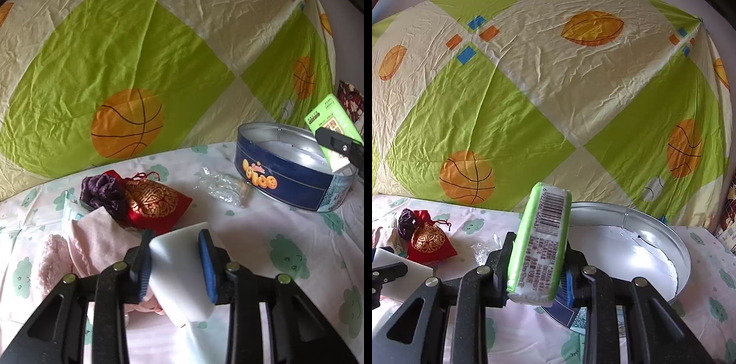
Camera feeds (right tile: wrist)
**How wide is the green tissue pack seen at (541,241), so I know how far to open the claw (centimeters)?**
2.7 centimeters.

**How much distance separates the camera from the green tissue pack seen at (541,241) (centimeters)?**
8.6 centimeters.

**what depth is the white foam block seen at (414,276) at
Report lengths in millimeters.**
152 millimeters.

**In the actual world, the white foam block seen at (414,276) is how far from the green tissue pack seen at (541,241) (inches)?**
7.1 inches.

